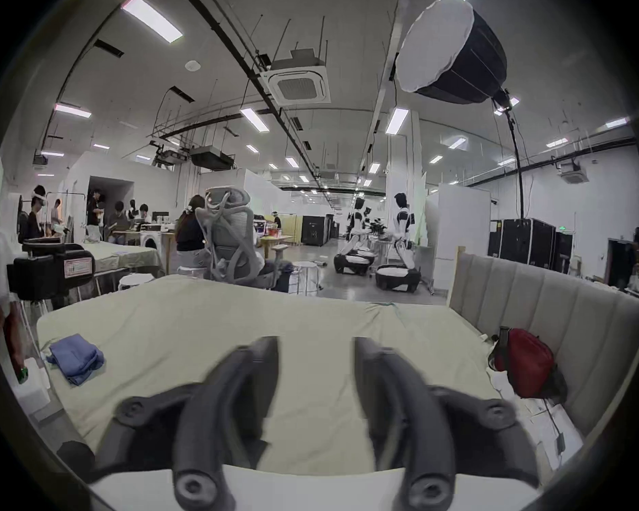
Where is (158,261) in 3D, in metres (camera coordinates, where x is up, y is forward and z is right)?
(-0.079, 1.763, -1.885)

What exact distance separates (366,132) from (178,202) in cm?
760.5

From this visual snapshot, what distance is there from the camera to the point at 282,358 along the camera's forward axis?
546mm

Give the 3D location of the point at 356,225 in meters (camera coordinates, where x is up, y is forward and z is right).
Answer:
(0.595, 3.738, 0.727)

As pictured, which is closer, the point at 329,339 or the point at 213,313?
the point at 329,339

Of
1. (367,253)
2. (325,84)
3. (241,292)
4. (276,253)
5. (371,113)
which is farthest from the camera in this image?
(371,113)

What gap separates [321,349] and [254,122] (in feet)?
16.197

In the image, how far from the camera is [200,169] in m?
6.312

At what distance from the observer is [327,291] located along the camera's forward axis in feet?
9.139

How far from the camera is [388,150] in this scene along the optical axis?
5.482 m

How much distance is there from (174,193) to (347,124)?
7.010 metres

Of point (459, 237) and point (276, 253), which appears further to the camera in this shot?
point (459, 237)

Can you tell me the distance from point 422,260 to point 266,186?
611.5 cm

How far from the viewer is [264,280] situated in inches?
59.99

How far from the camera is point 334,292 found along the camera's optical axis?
2.769 meters

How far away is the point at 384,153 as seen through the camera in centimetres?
622.4

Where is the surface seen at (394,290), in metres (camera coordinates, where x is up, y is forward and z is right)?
(-0.552, 2.906, 1.181)

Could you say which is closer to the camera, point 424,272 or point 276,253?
point 276,253

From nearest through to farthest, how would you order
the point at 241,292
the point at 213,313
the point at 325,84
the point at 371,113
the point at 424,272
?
1. the point at 213,313
2. the point at 241,292
3. the point at 325,84
4. the point at 424,272
5. the point at 371,113

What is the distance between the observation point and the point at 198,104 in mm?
4161

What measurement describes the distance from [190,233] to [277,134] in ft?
20.382

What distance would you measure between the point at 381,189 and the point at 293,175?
3.675m

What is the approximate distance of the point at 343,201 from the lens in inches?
298.32
